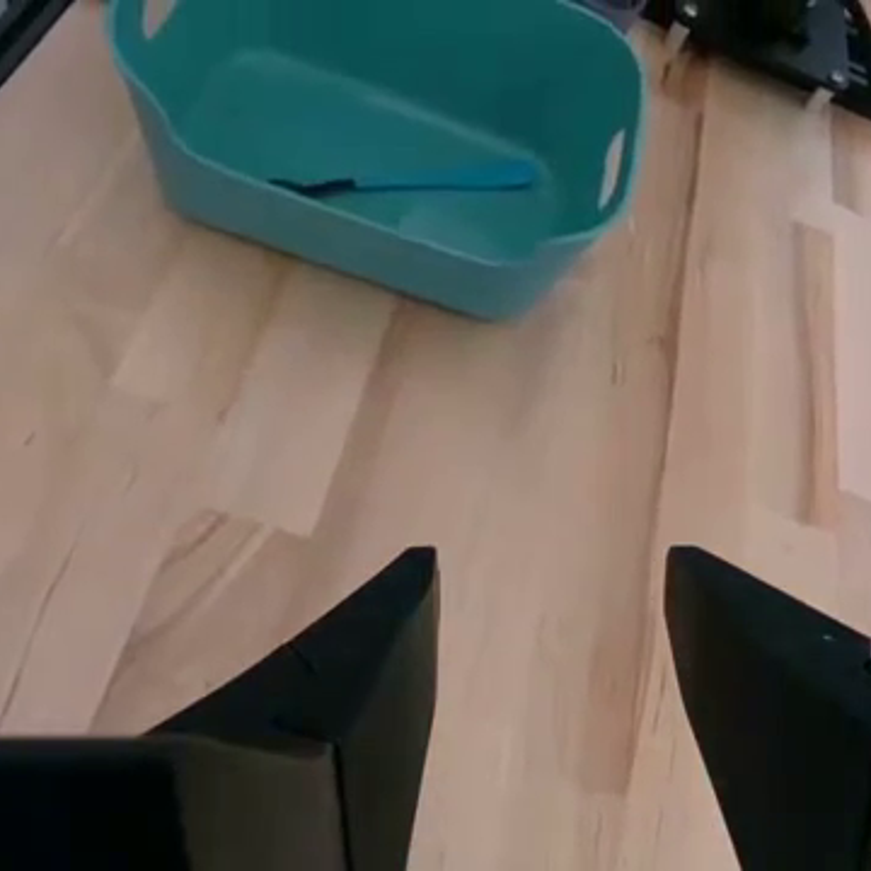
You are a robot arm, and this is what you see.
I need to move sideways to line up with the teal tray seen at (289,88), and the move is 11 cm to the left.
For the fingertips to be even with the teal tray, the arm must advance 33 cm.
The up/down offset of the teal tray from the tool axis, in the gripper frame, is 8 cm up.
